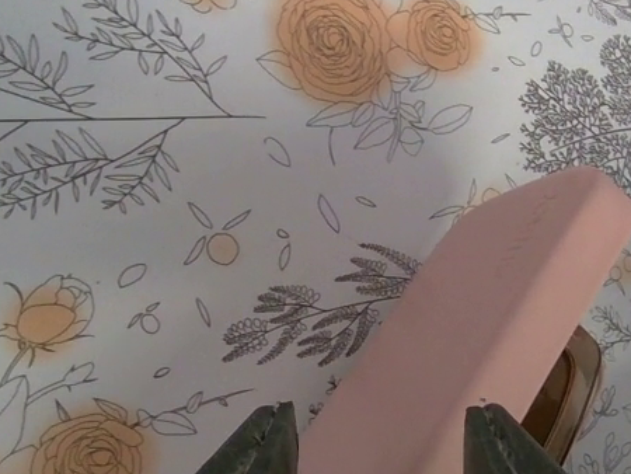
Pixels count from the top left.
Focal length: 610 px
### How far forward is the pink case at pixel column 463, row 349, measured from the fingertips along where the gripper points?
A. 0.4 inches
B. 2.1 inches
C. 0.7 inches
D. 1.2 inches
D

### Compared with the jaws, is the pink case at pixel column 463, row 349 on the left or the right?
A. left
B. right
B

